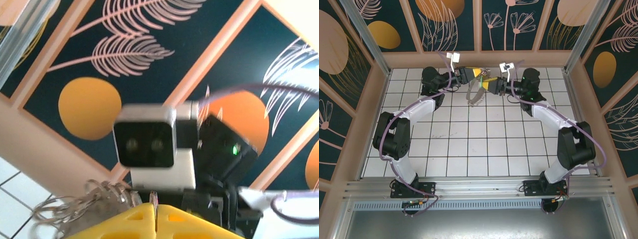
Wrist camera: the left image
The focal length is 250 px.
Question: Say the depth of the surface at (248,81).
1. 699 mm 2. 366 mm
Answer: 1

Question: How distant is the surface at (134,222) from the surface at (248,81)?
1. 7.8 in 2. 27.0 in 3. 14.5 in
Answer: 2

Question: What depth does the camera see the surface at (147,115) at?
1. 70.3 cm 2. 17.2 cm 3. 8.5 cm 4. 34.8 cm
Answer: 2

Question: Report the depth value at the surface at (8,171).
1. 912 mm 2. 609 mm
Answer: 2

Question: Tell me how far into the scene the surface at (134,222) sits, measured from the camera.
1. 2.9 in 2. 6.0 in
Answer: 1

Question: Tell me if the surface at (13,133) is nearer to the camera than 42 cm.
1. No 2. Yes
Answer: 1

